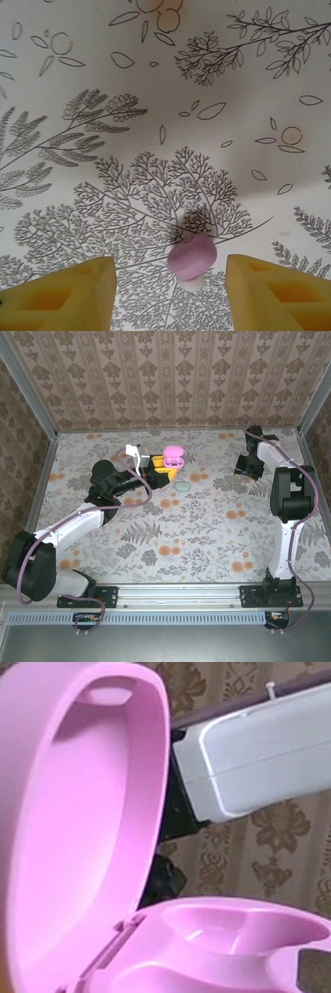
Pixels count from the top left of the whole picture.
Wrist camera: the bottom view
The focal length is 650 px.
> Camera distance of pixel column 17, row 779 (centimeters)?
6.3 centimeters
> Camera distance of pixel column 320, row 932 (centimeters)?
9.8 centimeters
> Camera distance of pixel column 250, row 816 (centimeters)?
73.9 centimeters
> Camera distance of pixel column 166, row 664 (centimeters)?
72.4 centimeters
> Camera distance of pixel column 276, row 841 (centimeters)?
73.7 centimeters
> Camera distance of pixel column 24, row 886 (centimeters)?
8.4 centimeters
